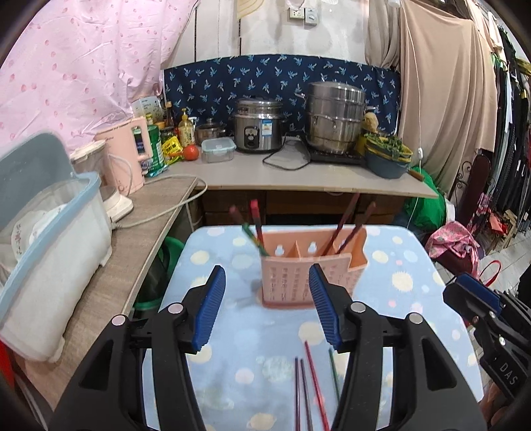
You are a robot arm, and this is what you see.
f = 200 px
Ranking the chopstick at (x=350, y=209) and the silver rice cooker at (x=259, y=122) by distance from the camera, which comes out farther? silver rice cooker
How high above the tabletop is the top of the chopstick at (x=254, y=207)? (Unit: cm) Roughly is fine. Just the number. 24
